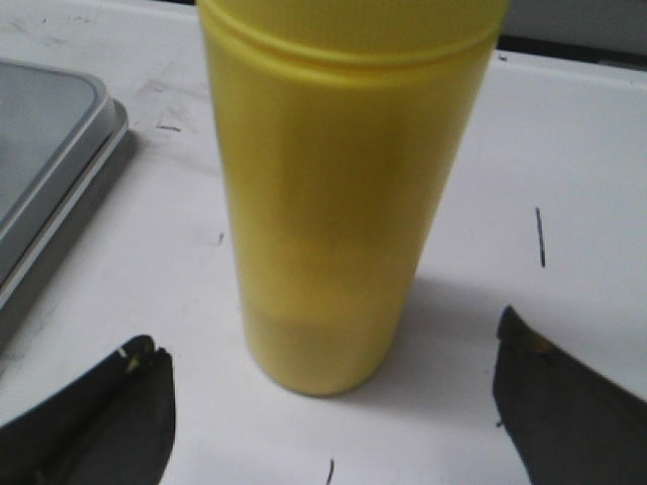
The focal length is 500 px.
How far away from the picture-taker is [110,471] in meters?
0.09

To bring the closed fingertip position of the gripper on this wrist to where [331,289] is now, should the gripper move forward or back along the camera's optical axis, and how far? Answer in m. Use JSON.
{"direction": "forward", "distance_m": 0.026}

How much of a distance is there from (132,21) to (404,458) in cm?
33.6

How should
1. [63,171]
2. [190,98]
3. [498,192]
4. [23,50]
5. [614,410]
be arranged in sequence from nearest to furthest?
[614,410] < [63,171] < [498,192] < [190,98] < [23,50]

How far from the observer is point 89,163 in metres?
0.24

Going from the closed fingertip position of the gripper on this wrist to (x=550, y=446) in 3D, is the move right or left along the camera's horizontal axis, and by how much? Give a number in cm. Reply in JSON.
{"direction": "right", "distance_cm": 3.9}

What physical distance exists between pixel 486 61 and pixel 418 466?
14.3cm

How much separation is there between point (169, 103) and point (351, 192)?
0.23 m

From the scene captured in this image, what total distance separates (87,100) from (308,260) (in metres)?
0.17

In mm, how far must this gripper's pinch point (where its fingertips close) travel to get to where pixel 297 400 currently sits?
86

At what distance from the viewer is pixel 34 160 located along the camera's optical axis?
0.22 m

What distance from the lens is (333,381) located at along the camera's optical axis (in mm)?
191

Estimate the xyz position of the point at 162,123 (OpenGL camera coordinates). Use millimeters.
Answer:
(-93, 63, -293)

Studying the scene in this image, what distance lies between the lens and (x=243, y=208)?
130 millimetres

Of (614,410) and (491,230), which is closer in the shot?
(614,410)

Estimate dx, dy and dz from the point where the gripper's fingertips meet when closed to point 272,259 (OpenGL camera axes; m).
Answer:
(-0.016, 0.024, -0.021)

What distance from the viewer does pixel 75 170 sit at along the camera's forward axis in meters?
0.23

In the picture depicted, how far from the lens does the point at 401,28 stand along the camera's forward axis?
8.4cm

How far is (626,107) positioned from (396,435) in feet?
0.88

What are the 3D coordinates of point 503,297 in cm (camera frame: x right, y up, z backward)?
(8.4, -3.1, -23.0)

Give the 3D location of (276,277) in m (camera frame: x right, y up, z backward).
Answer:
(-0.013, -0.013, -0.144)

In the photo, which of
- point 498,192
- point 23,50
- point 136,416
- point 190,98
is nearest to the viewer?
point 136,416

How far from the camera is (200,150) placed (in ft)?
0.92

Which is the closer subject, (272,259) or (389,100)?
(389,100)

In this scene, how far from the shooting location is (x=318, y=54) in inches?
3.43

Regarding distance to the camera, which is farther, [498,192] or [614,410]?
[498,192]
